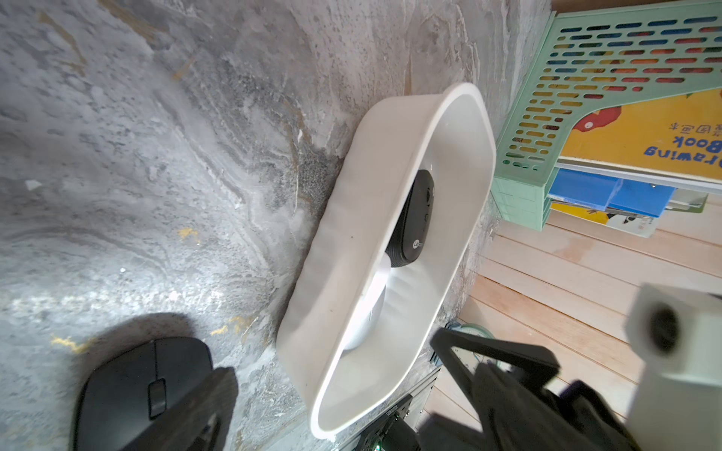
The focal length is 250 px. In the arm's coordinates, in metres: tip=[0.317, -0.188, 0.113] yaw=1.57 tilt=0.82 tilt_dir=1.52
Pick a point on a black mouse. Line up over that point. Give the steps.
Black mouse: at (137, 390)
Spot straight below the gripper: (236, 263)
Offset right in the image ≈ -0.061 m
Offset up in the image ≈ -0.029 m
Image right, in the arm's axes = (cos(yaw), sin(yaw)) = (cos(1.57), sin(1.57)) = (0.001, 1.000)
Image up, in the arm's axes = (-sin(yaw), cos(yaw)) = (-1.000, 0.001)
Move = offset right · image right + offset up · image up = -0.061 · (0.001, 1.000) + (-0.029) · (-1.000, 0.001) = (0.029, -0.061) m
Target = tip + move = (0.317, -0.188) + (0.029, -0.061) = (0.346, -0.249) m
Length of the move = √(0.029² + (-0.061)²) = 0.068 m
Lined up before moving (within 0.02 m)? 0.068 ≥ 0.02, so no
